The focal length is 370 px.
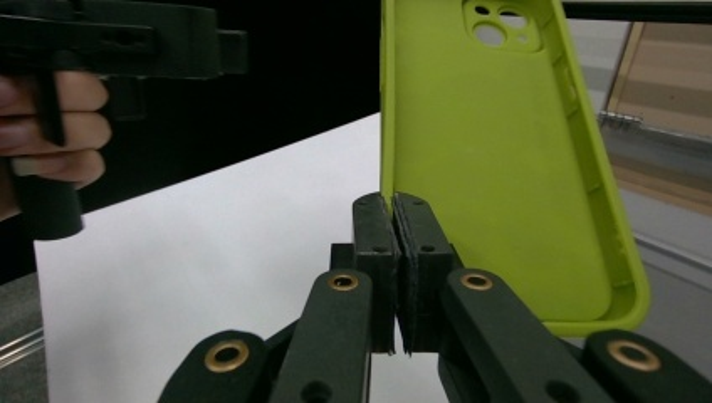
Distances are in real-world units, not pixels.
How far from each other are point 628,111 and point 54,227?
1.545m

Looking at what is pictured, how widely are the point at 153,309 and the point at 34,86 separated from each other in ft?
0.651

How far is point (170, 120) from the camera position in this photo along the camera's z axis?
1.006 meters

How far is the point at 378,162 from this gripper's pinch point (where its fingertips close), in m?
0.368

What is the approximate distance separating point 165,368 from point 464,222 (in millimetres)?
221

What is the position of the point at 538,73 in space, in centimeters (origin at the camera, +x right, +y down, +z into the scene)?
(10.2, -7.2, 20.2)

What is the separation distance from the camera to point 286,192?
16.73 inches

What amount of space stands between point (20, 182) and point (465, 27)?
250mm

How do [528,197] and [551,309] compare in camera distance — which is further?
[528,197]

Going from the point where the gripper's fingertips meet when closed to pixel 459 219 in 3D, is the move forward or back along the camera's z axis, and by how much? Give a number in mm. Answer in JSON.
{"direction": "forward", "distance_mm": 50}

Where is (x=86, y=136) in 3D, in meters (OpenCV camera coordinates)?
(-0.133, -0.032, 0.179)

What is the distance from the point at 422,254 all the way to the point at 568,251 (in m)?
0.114

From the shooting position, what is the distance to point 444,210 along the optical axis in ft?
0.536

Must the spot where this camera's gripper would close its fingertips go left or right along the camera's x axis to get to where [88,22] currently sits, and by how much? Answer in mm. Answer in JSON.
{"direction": "left", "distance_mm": 96}

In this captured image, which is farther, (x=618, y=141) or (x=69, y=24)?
(x=618, y=141)

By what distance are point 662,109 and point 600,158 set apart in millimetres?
1364

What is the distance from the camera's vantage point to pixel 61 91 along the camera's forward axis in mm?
167

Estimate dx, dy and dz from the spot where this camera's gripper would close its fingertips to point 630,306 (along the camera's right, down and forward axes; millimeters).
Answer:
(88, 28, 15)

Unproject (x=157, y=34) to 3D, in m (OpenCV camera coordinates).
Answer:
(-0.065, -0.056, 0.120)

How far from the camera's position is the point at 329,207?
0.394 m

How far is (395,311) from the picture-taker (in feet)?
0.262

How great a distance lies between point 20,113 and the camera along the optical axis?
0.154m

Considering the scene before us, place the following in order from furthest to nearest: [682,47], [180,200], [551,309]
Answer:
[682,47], [180,200], [551,309]

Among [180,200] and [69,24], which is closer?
[69,24]

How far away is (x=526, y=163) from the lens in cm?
17.7

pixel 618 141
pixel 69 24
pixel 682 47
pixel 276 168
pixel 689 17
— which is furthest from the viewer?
pixel 682 47

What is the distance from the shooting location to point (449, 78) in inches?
7.79
